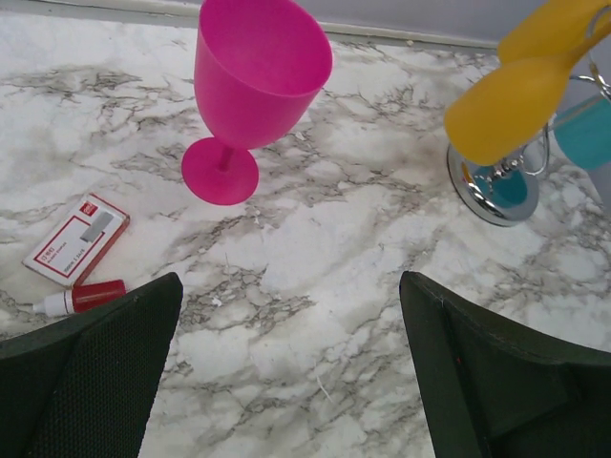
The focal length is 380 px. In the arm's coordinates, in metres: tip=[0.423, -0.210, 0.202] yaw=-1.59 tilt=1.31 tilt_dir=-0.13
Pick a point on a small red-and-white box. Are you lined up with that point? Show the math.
Small red-and-white box: pixel (69, 253)
Spot straight below the gripper: (214, 343)
Gap right in the image ≈ -0.115 m
Gap up in the image ≈ 0.058 m
Image right, in the arm's axes = (cos(yaw), sin(yaw)) = (cos(-1.59), sin(-1.59)) = (-0.019, -1.000)
Image up, in the arm's axes = (-sin(yaw), cos(yaw)) = (1.000, -0.019)
Move = gap right × image right + gap up × image up = -0.115 × (-0.019, -1.000) + 0.058 × (1.000, -0.019) = (0.060, 0.114) m
Target = tip + move = (0.423, -0.210) + (0.060, 0.114) = (0.483, -0.096) m
Distance to move = √(0.060² + 0.114²) = 0.129 m
Lined up (within 0.02 m)? 0.129 ≥ 0.02, so no
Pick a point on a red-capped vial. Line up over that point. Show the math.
Red-capped vial: pixel (83, 298)
Spot straight below the gripper: (214, 343)
Gap right in the image ≈ -0.099 m
Gap up in the image ≈ 0.025 m
Image right, in the arm's axes = (cos(yaw), sin(yaw)) = (cos(-1.59), sin(-1.59)) = (-0.019, -1.000)
Image up, in the arm's axes = (-sin(yaw), cos(yaw)) = (1.000, -0.019)
Move = gap right × image right + gap up × image up = -0.099 × (-0.019, -1.000) + 0.025 × (1.000, -0.019) = (0.027, 0.099) m
Target = tip + move = (0.423, -0.210) + (0.027, 0.099) = (0.450, -0.111) m
Distance to move = √(0.027² + 0.099²) = 0.103 m
Already lined up (within 0.02 m)? 0.103 ≥ 0.02, so no
